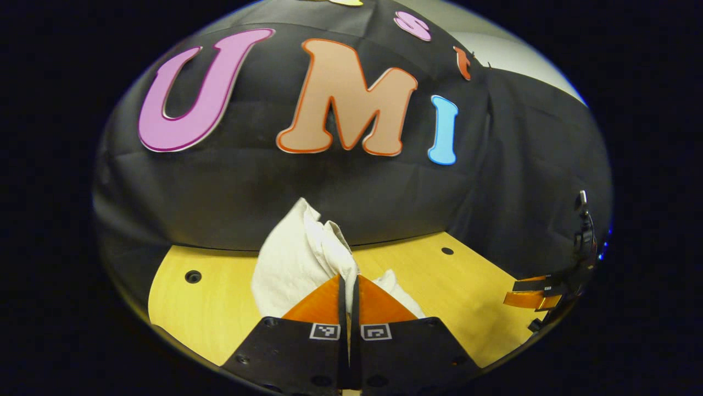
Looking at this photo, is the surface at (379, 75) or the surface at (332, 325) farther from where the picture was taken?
The surface at (379, 75).
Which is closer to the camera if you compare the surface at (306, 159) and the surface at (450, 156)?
The surface at (306, 159).
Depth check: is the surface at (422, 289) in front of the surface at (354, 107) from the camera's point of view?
No.
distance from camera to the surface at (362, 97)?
Around 28.9cm.
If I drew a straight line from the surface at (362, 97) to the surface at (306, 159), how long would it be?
Around 18.0cm.
